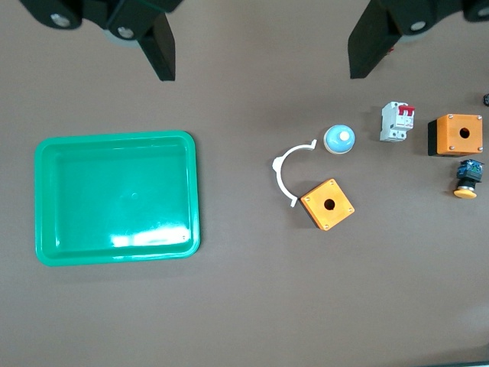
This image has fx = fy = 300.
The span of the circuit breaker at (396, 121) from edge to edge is 6.4 cm.
